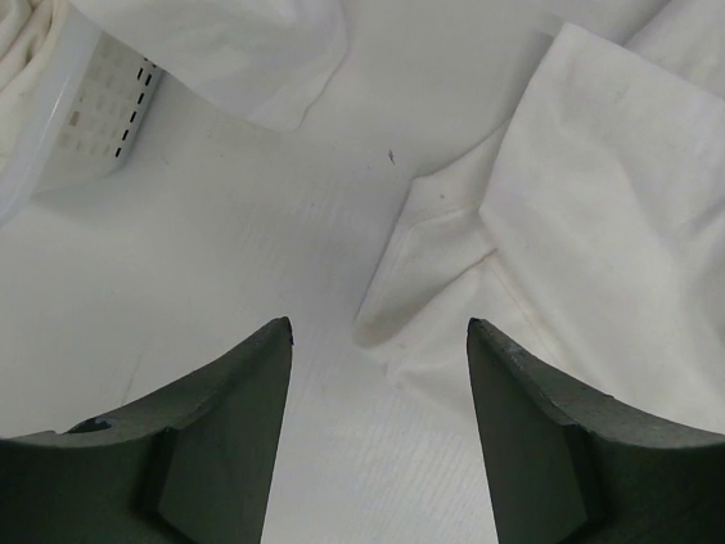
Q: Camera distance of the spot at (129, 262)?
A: 29.9 centimetres or so.
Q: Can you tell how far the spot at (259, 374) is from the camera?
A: Roughly 11.1 centimetres.
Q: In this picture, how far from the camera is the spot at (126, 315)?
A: Roughly 30.0 centimetres from the viewpoint.
